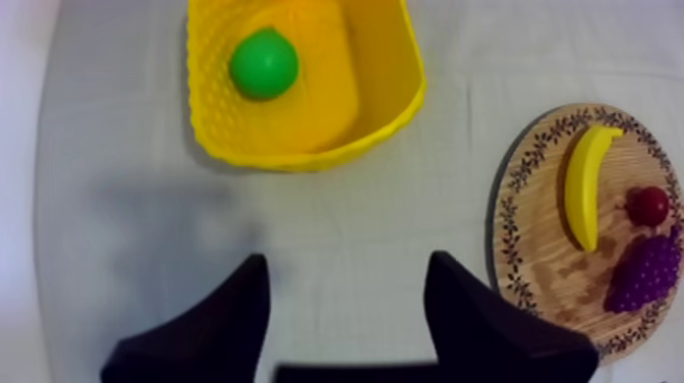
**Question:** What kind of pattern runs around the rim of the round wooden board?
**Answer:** A dark leafy vine pattern

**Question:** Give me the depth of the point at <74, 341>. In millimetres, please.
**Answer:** 372 mm

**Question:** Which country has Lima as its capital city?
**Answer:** Peru

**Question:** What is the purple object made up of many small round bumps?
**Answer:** A toy bunch of grapes

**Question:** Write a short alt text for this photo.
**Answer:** A robot gripper hovers over a pale cloth with a yellow container and a round wooden board of toy fruit.

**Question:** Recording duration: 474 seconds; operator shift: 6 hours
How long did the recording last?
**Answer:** The recording lasted 474 seconds.

